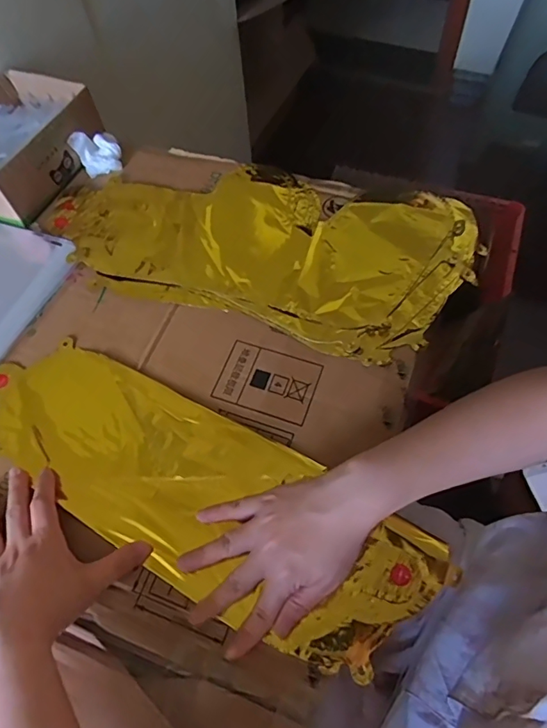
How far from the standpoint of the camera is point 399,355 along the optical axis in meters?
0.48

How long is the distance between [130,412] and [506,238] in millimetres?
831

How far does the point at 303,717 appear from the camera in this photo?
344 millimetres

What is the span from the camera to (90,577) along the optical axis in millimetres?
374

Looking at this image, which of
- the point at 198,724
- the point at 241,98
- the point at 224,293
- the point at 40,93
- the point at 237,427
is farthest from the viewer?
the point at 241,98

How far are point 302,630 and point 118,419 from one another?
23.4 cm

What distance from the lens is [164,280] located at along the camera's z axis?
1.738ft

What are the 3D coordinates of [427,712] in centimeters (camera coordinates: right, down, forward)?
(13.3, 30.3, 42.8)

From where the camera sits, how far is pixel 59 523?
15.64 inches

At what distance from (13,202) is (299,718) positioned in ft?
1.87

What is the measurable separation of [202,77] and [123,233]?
3.175 feet

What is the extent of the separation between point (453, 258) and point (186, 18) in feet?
3.56

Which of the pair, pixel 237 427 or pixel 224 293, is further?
pixel 224 293

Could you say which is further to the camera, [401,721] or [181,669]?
[401,721]

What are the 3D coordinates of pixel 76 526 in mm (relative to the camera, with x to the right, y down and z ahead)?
(-162, 133, 405)

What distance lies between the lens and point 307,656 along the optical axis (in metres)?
0.36

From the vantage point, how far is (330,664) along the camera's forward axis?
1.166 ft

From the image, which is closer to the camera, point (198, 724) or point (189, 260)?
point (198, 724)

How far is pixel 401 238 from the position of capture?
0.55 metres

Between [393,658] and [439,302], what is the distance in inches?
14.34

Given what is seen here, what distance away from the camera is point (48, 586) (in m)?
0.35

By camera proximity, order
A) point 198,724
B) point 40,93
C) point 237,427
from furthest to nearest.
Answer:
1. point 40,93
2. point 237,427
3. point 198,724

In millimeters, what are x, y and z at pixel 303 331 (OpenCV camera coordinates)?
(30, -32, 490)
